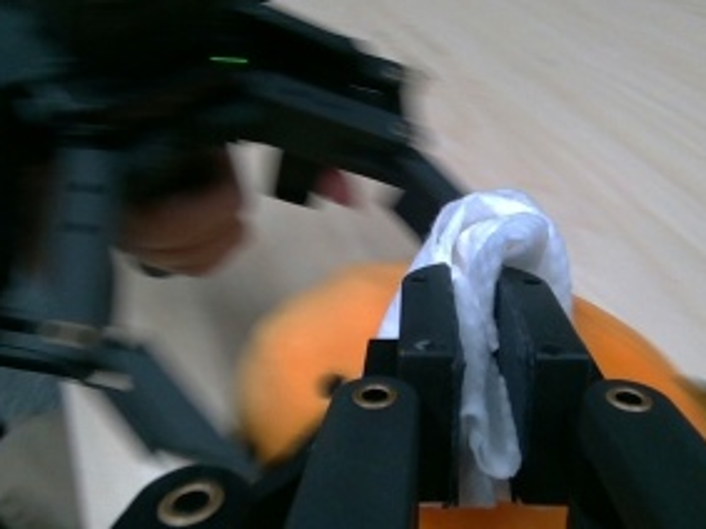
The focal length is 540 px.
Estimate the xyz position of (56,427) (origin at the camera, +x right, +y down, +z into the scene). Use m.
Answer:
(-0.170, 0.095, 0.334)

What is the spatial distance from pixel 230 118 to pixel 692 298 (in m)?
0.212

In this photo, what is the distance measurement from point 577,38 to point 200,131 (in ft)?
1.144

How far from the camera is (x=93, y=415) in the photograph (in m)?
0.240

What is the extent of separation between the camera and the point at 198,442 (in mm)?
112

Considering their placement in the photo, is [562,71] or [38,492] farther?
[562,71]

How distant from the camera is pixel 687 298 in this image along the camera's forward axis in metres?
0.232

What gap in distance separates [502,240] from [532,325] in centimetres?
2.2

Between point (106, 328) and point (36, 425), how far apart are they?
0.273m

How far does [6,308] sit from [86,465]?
0.134 m

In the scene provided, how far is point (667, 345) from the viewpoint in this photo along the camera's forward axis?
0.218 meters

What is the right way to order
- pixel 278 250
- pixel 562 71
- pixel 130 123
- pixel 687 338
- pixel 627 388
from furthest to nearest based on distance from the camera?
pixel 562 71 → pixel 278 250 → pixel 687 338 → pixel 130 123 → pixel 627 388

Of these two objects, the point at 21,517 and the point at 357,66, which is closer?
the point at 357,66

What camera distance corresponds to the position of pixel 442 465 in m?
0.074

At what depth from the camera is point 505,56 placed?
389 mm

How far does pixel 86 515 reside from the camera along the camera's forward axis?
0.698 feet

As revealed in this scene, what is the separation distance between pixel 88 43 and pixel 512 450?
0.411 feet

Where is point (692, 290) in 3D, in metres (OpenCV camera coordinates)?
(0.157, 0.012, 0.234)

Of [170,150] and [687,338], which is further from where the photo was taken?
[687,338]

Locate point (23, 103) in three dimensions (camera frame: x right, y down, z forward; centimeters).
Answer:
(-7.4, -3.6, 13.2)

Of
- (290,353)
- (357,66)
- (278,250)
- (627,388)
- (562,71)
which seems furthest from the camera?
(562,71)

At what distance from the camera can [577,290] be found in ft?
0.801

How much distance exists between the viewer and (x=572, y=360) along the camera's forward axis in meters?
0.068
